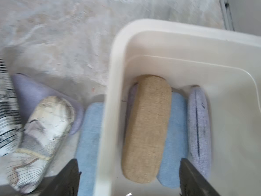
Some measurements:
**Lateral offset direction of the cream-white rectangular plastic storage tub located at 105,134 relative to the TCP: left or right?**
Left

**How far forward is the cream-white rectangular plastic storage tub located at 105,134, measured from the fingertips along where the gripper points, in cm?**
3.3 cm

